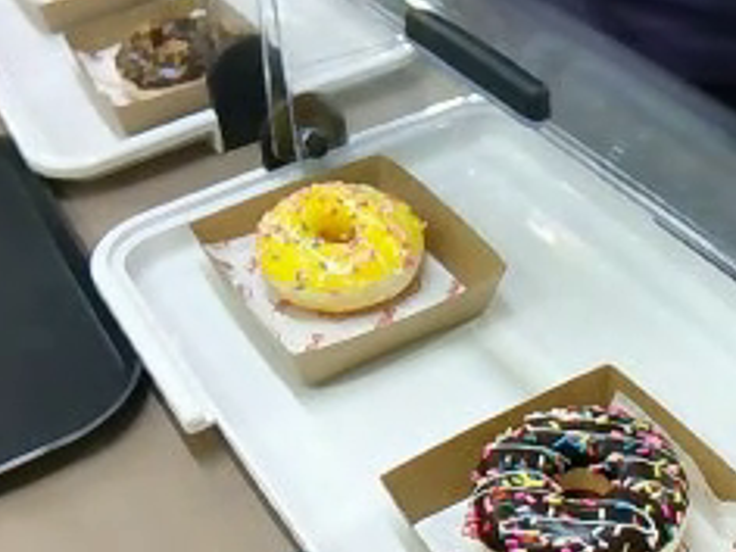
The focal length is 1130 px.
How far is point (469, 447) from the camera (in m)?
0.50
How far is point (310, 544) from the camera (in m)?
0.46
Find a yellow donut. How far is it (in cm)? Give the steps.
Location: (338, 244)
Edges: (257, 246), (422, 246)
Apparent size = 422 - 257 = 165 px
Real size: about 9.1 cm
Distance from the camera = focal length * real size / apparent size = 1130 * 9.1 / 165 = 62.3 cm
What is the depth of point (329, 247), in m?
0.61
